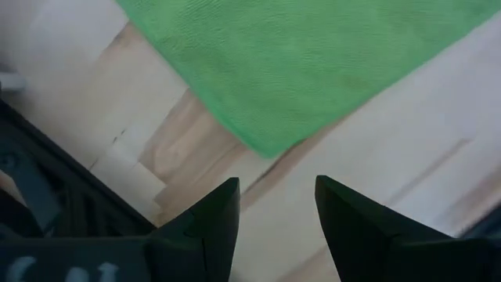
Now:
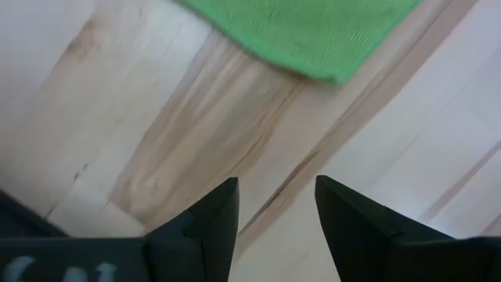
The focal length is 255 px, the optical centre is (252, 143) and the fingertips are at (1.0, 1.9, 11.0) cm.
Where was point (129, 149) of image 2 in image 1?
[156, 122]
